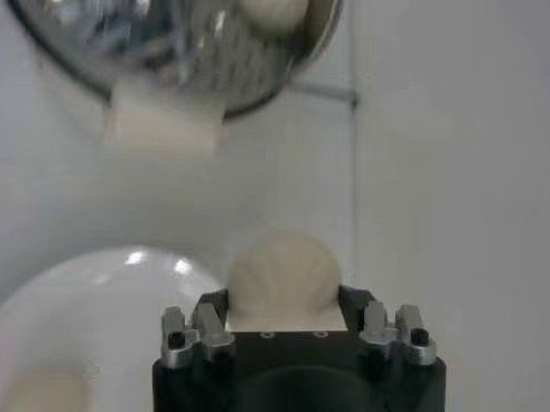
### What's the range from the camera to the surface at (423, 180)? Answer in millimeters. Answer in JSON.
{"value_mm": 497}

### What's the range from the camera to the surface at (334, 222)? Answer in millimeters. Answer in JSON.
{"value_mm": 579}

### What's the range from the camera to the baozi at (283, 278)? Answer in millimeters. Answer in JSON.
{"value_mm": 229}

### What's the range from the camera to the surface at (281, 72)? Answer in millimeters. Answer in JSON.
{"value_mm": 380}

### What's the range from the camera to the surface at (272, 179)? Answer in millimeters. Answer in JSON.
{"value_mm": 542}

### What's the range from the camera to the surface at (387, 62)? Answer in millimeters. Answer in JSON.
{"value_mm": 580}

